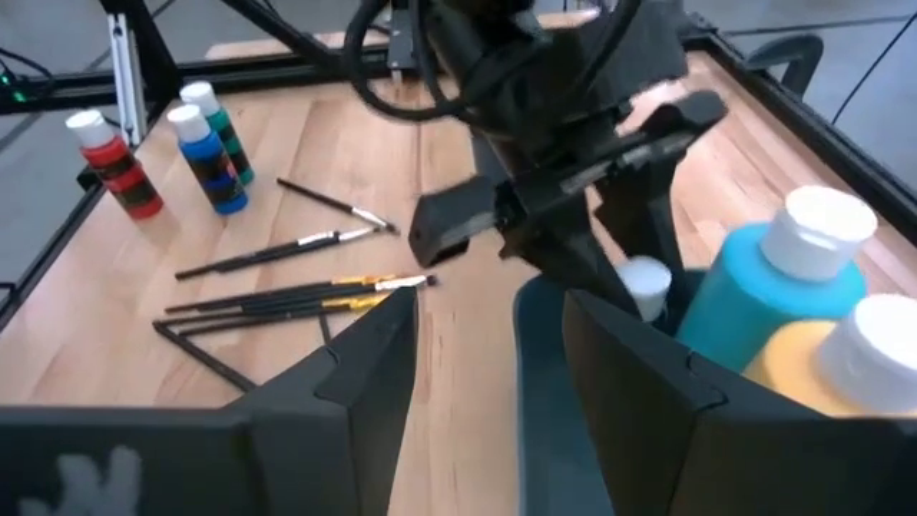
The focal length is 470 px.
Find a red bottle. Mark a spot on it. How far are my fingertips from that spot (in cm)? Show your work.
Where the fingertips would meet: at (499, 339), depth ~ 10.9 cm
Red bottle: at (106, 152), depth ~ 40.0 cm
Ahead = object depth - fingertip depth = 40.0 - 10.9 = 29.1 cm
Right of the fingertips ~ -31.4 cm
Down from the fingertips ~ -11.2 cm
Straight-line distance = sqrt(ahead**2 + right**2 + down**2) = sqrt(29.1**2 + (-31.4)**2 + (-11.2)**2) = 44.3 cm
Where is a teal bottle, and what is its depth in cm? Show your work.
Location: (198, 95)
Opposite edges: (191, 84), (251, 168)
Size in the image = sqrt((251 - 191)**2 + (168 - 84)**2) = 103 px
True size ~ 9.3 cm
Depth = focal length * true size / size in the image = 470 * 9.3 / 103 = 42.4 cm
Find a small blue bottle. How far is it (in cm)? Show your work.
Location: (198, 141)
Opposite edges: (180, 107), (235, 211)
Size in the image = sqrt((235 - 180)**2 + (211 - 107)**2) = 118 px
True size ~ 10.0 cm
Depth = focal length * true size / size in the image = 470 * 10.0 / 118 = 39.8 cm
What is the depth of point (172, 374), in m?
0.325
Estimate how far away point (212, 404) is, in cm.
30.7
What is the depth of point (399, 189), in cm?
45.4
